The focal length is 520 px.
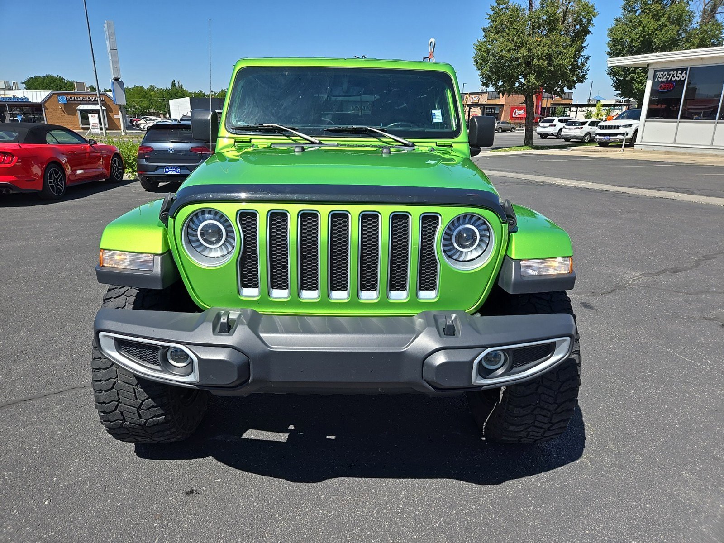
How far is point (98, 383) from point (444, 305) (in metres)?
1.60

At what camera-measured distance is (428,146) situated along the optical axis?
3.30 meters

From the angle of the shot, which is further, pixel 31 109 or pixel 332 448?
pixel 31 109

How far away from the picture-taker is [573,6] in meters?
24.2

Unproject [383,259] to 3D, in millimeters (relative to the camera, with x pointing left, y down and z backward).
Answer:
(-86, -47, -2133)

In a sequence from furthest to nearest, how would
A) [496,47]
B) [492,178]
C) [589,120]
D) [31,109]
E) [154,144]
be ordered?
[31,109] > [589,120] > [496,47] > [492,178] > [154,144]

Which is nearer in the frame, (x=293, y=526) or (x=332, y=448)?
(x=293, y=526)

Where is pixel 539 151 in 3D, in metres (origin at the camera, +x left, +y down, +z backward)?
(-8.47, -5.72, -24.81)

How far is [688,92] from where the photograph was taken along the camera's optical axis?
21.2m

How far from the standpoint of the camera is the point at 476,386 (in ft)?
6.66

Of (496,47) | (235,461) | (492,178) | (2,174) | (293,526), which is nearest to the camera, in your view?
(293,526)

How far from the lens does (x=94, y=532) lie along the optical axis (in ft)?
6.86

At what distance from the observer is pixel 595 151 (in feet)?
77.2

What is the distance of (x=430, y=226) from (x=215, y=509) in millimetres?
1529

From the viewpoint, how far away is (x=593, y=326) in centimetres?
422

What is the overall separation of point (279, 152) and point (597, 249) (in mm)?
5033

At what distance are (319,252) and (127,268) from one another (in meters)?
0.85

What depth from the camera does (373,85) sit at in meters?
3.46

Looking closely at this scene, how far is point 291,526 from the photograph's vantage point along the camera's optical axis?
2.17 meters

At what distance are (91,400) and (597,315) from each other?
3890 mm

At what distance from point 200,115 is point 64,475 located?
7.33ft

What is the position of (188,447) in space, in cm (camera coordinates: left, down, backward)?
(90, 91, -268)
